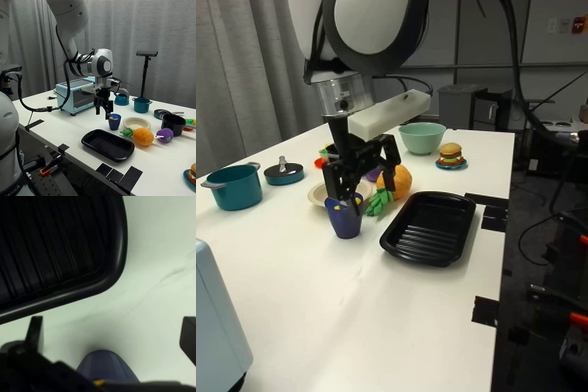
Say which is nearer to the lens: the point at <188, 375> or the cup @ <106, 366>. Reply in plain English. Pretty sure it's the cup @ <106, 366>.
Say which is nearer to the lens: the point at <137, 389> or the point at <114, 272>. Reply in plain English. Pretty sure it's the point at <137, 389>.
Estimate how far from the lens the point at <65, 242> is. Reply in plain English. Close to 251 mm.
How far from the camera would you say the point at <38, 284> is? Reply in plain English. About 261 mm.
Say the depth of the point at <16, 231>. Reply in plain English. It's about 248 mm away.
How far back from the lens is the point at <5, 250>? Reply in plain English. Close to 252 mm.
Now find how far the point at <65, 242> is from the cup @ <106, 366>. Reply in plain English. roughly 125 mm
